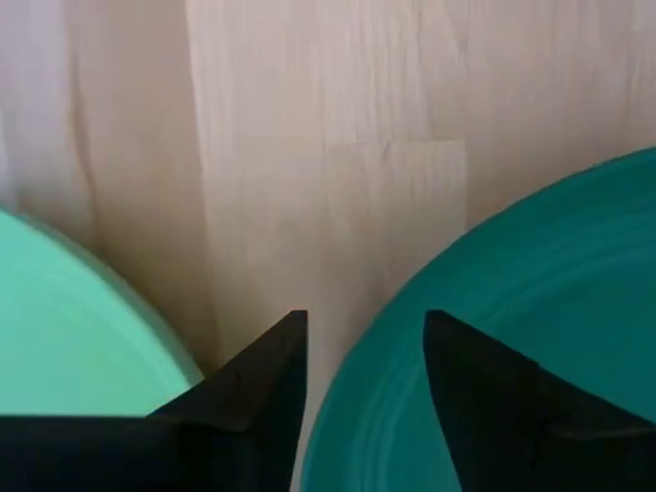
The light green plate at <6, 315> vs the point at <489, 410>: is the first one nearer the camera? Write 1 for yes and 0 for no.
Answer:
0
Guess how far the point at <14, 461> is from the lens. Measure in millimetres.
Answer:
35 millimetres
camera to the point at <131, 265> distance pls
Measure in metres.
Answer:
0.175 metres
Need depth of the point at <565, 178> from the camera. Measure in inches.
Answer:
5.1 inches
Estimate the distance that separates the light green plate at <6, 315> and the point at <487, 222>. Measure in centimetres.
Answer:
20.2 centimetres
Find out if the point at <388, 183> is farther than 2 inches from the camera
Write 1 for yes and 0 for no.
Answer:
1
